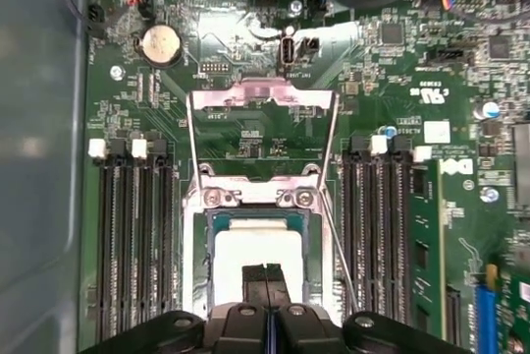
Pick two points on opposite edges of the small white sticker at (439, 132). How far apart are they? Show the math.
True size ≈ 1.4 cm
Edge pixels: (424, 132), (450, 132)
Size in pixels = 450 - 424 = 26 px
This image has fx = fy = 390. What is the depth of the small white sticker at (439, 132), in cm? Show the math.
Depth = focal length × true size / size in pixels = 390 × 1.4 / 26 = 21.0 cm
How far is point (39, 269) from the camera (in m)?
0.163
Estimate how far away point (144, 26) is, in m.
0.208
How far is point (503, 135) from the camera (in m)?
0.204
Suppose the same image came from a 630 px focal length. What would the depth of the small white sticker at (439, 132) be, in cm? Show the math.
Depth = focal length × true size / size in pixels = 630 × 1.4 / 26 = 33.9 cm
